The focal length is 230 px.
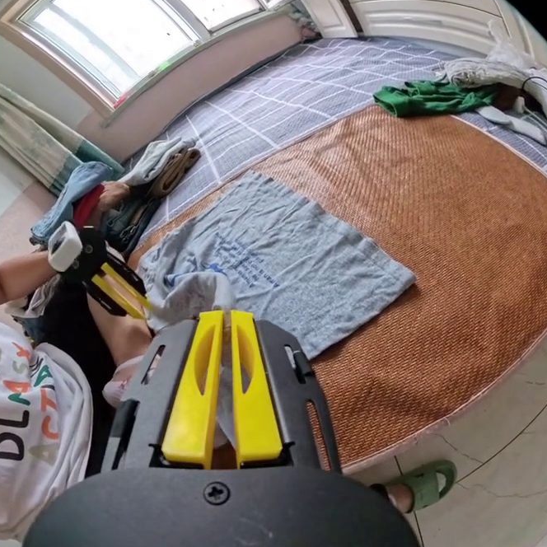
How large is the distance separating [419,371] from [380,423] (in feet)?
0.30

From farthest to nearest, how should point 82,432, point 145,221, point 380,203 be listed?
point 145,221
point 380,203
point 82,432

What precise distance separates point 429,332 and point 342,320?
13.9 cm

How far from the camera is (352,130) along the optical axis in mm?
673

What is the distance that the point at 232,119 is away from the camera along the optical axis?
120.5 centimetres

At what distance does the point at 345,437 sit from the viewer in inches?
10.28

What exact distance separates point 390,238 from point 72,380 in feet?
2.38

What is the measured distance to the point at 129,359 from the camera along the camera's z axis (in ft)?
1.34

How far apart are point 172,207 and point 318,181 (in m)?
0.59

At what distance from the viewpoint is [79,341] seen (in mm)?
438

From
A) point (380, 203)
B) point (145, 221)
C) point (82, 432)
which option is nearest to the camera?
point (82, 432)

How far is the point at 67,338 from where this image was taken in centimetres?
43.1

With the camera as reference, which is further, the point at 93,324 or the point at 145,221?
the point at 145,221

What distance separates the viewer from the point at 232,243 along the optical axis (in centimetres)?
57.1

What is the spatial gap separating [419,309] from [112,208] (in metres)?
1.08

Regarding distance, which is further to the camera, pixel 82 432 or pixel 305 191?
pixel 305 191

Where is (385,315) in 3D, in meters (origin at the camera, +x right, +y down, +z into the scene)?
(0.178, 0.059, 0.341)

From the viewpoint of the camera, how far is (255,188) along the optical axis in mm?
661

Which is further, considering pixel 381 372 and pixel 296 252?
pixel 296 252

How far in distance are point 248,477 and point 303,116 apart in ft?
3.60

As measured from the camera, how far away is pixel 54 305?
0.47m

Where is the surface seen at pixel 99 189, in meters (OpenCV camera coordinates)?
(-0.654, -0.361, 0.710)

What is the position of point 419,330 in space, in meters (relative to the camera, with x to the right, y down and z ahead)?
(0.223, 0.075, 0.306)
